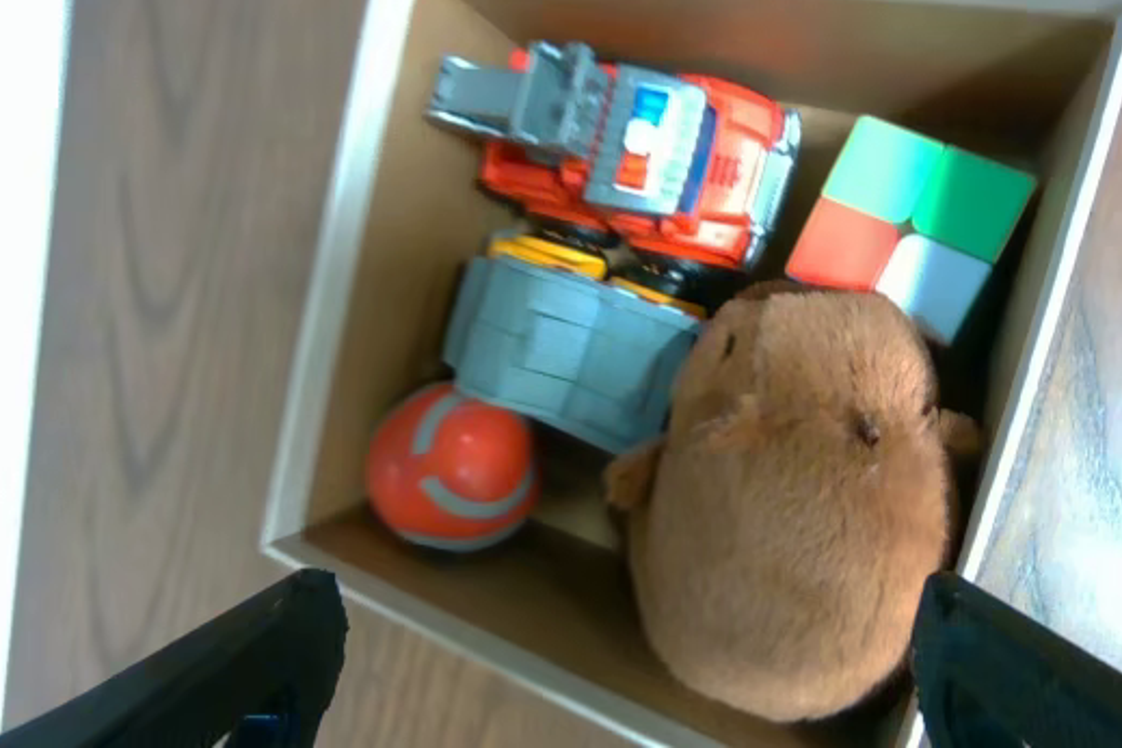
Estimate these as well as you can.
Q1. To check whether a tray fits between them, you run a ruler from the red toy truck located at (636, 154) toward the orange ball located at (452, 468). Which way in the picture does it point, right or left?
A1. Left

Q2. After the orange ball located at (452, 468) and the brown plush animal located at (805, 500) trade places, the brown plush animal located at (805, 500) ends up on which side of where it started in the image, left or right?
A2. Left

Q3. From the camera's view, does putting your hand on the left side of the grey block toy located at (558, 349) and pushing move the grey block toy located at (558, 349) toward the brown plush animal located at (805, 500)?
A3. Yes

